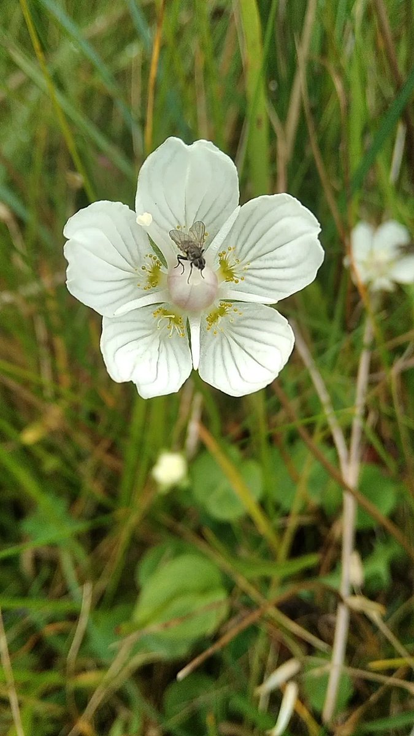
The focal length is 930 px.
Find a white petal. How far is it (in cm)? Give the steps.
Pixel: (186, 189)
Edge pixels: (149, 233), (219, 151)
Size in pixels = sqrt((219 - 149)**2 + (233 - 151)**2) = 108 px
Actual size ~ 1.2 cm
Depth = focal length * actual size / size in pixels = 930 * 1.2 / 108 = 10.3 cm
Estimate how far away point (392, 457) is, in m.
0.15
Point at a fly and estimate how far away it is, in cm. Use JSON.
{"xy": [191, 246], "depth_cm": 10.6}
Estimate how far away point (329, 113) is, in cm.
13.5
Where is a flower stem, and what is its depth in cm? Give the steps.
Pixel: (348, 527)
Edge pixels: (328, 722), (369, 319)
Size in pixels = sqrt((369 - 328)**2 + (722 - 319)**2) = 405 px
Actual size ~ 6.0 cm
Depth = focal length * actual size / size in pixels = 930 * 6.0 / 405 = 13.8 cm
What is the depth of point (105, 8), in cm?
14.8
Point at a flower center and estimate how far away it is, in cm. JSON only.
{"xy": [191, 286], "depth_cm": 11.1}
